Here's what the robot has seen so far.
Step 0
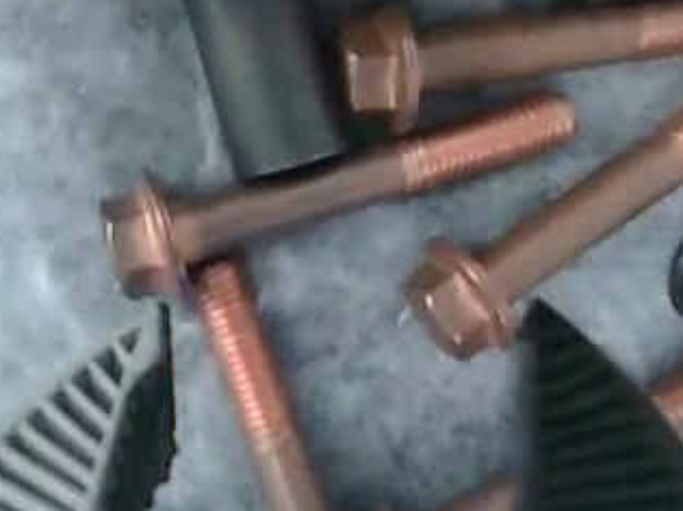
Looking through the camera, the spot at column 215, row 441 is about 0.150 metres away.
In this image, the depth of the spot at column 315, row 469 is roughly 0.148 metres.
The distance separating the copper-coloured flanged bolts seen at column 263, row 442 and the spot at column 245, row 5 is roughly 0.062 metres.
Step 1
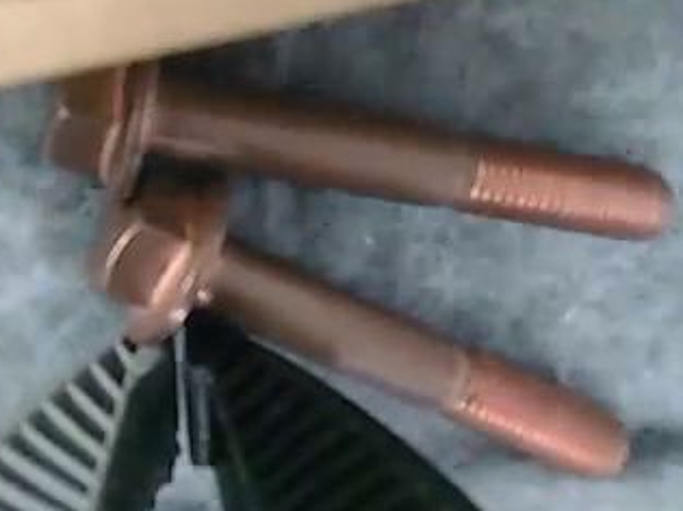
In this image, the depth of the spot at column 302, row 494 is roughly 0.095 metres.
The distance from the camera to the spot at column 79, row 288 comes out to 0.132 metres.
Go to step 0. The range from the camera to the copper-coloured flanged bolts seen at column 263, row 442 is 0.143 metres.
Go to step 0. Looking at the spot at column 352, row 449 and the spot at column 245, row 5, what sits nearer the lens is the spot at column 245, row 5.
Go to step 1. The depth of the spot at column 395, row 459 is 0.099 metres.
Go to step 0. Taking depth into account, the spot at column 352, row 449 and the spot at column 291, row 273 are 0.030 metres apart.
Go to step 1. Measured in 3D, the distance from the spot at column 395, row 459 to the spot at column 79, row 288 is 0.055 metres.
